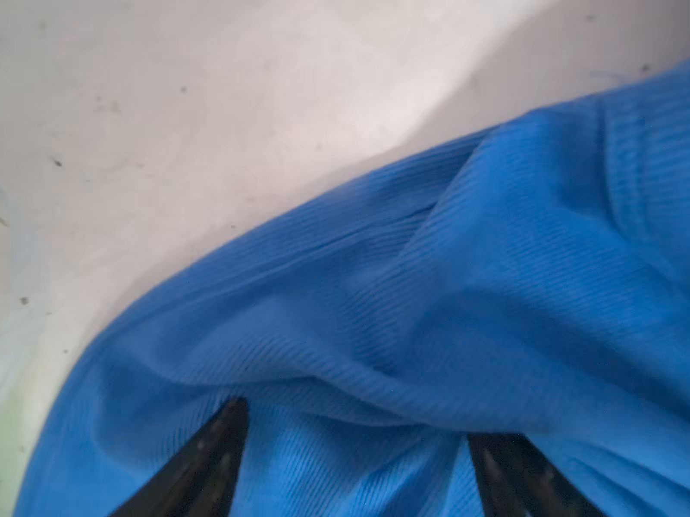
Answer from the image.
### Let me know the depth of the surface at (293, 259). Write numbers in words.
nine centimetres

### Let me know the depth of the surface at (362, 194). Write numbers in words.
nine centimetres

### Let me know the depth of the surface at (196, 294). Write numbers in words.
ten centimetres

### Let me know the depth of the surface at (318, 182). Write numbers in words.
nine centimetres

